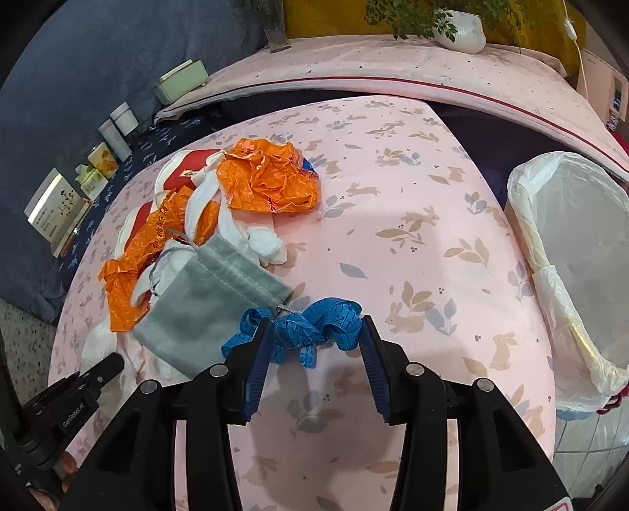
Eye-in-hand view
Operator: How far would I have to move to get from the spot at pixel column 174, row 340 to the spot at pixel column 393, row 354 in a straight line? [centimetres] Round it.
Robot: It comes to 13 centimetres.
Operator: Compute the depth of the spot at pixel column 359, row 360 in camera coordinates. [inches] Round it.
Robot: Depth: 5 inches.
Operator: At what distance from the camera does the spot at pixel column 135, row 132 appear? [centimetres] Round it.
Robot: 66 centimetres from the camera.
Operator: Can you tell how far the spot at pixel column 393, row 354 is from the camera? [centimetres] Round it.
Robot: 8 centimetres from the camera.
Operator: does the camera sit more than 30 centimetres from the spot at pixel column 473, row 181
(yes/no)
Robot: no
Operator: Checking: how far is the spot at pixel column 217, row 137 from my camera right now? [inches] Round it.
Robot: Around 14 inches.
